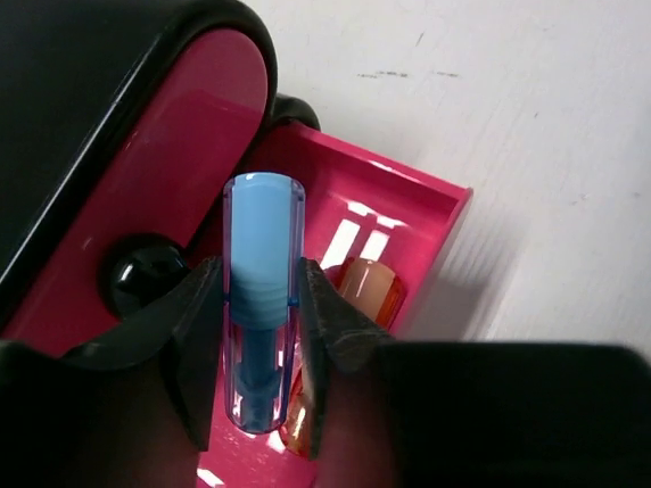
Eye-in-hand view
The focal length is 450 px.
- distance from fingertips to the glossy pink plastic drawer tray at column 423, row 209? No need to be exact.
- Something like 8 centimetres.
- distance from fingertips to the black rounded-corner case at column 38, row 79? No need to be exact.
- Something like 10 centimetres.
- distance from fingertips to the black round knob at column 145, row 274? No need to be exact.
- Something like 4 centimetres.
